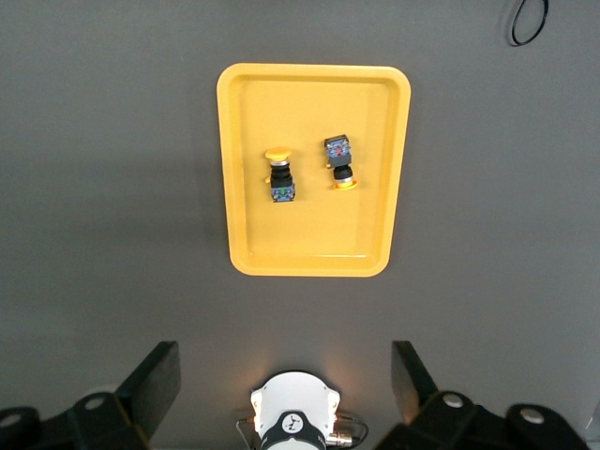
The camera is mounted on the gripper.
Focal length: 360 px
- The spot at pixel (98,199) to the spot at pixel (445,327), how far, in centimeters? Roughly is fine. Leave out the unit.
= 67
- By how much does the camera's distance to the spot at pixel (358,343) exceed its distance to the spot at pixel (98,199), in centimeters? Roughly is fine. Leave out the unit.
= 13
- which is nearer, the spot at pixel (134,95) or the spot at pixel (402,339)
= spot at pixel (134,95)
